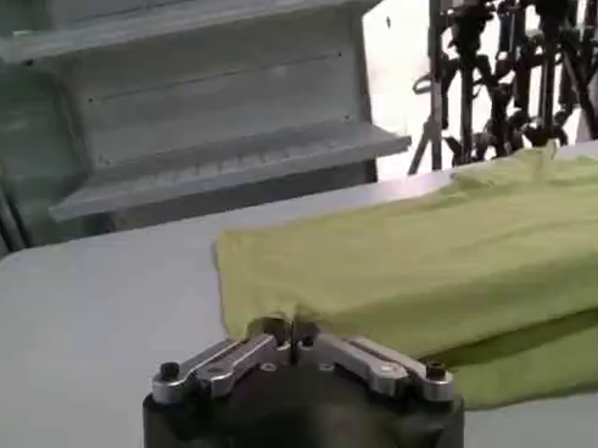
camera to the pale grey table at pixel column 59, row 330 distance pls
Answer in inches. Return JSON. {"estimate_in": 12.1}
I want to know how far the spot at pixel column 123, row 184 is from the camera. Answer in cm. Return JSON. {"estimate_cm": 100.7}
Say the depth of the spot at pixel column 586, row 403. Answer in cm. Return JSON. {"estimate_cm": 19.7}
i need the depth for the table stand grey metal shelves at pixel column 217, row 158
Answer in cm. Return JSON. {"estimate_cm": 110.6}
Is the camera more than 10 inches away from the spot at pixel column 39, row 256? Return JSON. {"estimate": true}
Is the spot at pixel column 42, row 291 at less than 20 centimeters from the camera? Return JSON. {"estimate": false}
